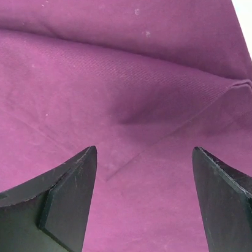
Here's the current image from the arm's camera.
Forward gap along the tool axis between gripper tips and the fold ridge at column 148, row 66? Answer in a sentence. In the gripper's forward direction, the gap from the tips to the fold ridge at column 148, row 66 measures 4.5 centimeters.
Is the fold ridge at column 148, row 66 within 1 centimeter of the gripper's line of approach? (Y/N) N
